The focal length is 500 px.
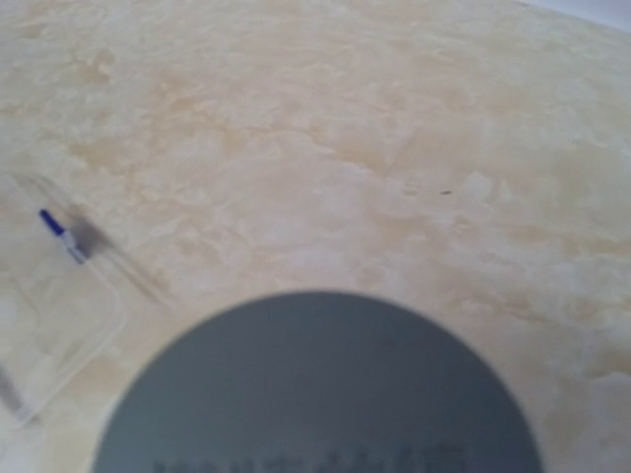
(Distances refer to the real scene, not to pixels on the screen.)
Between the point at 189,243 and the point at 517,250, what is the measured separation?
0.452ft

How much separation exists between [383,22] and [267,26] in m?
0.079

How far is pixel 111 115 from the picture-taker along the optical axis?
0.279m

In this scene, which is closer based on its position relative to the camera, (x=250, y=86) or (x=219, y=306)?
(x=219, y=306)

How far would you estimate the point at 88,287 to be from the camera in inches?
7.98

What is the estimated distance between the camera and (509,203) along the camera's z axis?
0.215 metres

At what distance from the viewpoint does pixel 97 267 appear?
20.9 cm

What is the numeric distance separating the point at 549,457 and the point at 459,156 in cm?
14.2

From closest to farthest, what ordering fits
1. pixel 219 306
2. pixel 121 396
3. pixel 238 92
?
pixel 121 396 → pixel 219 306 → pixel 238 92

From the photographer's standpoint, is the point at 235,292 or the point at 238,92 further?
the point at 238,92

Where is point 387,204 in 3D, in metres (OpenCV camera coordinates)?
(0.034, -0.014, 0.219)

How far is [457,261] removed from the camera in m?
0.197

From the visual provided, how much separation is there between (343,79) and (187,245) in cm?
13.8

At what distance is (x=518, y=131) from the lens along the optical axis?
0.244 meters

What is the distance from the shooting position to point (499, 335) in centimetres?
17.5

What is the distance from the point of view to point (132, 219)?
0.225 meters

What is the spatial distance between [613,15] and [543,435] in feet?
1.093

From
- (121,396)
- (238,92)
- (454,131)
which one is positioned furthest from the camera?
(238,92)

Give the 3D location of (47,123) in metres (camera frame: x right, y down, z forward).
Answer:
(-0.160, -0.069, 0.281)

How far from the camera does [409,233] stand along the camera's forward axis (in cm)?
20.8

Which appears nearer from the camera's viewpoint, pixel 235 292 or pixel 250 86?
pixel 235 292

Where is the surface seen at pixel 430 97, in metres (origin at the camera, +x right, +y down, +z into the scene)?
(0.066, -0.077, 0.266)

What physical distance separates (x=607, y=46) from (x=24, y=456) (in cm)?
38.9
